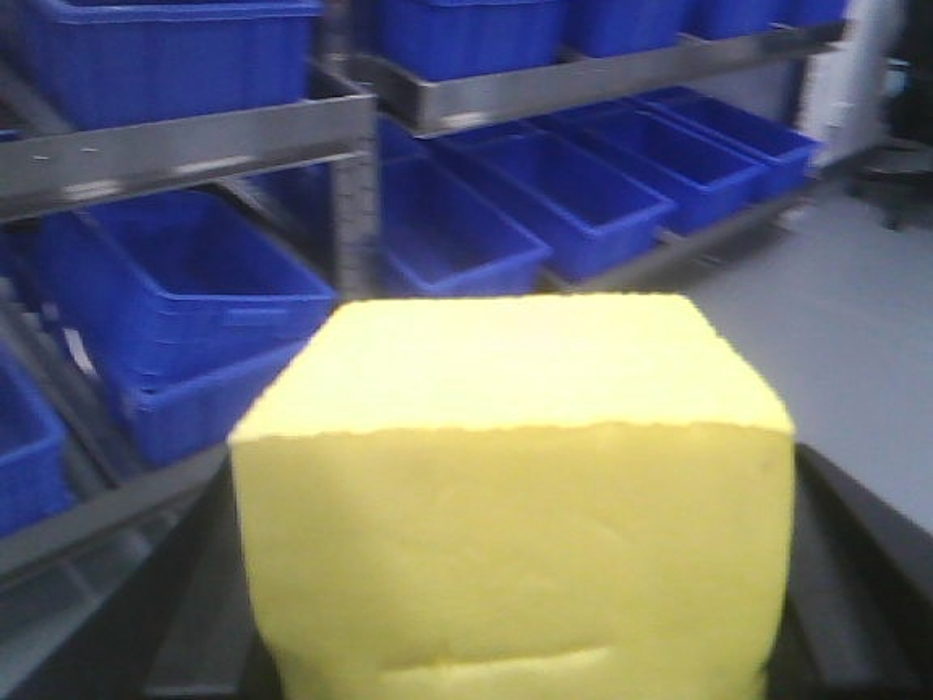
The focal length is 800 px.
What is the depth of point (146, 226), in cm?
158.8
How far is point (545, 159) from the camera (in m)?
2.435
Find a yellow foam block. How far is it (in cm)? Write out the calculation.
Location: (514, 490)
Edges: (235, 496), (794, 496)
Apparent size = 794 − 235 = 559 px
Physical size ≈ 5.9 cm
Distance = focal length × physical size / apparent size = 800 × 5.9 / 559 = 8.4 cm
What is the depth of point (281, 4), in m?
1.207
